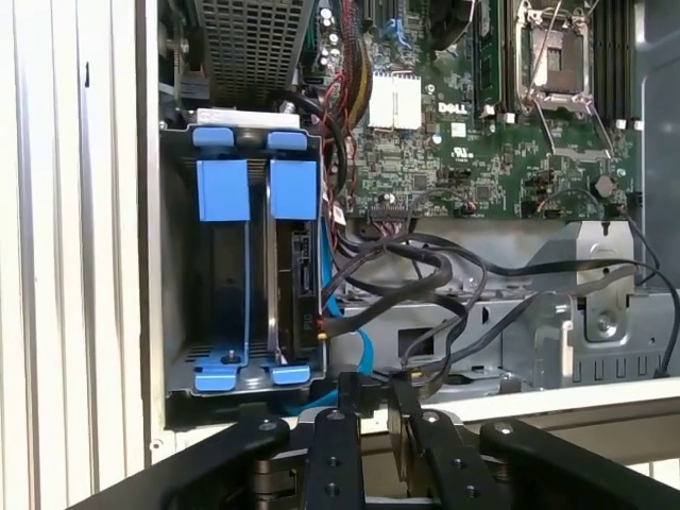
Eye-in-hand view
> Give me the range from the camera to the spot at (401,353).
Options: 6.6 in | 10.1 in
10.1 in
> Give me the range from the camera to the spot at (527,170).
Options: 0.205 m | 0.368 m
0.368 m
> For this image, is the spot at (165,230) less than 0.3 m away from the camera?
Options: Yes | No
Yes
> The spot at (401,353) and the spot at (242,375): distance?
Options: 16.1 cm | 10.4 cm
10.4 cm
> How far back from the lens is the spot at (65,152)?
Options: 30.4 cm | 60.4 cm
30.4 cm
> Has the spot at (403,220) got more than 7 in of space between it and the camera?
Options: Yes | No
Yes
